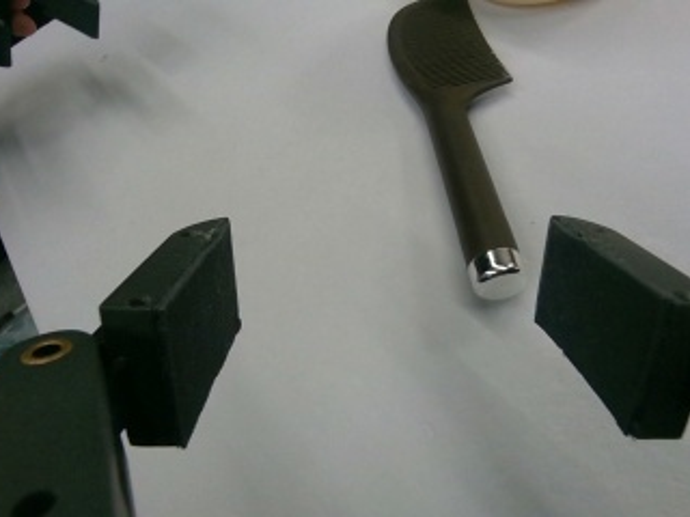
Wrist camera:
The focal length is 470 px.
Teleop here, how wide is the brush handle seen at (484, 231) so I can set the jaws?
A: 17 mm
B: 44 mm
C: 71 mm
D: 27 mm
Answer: A
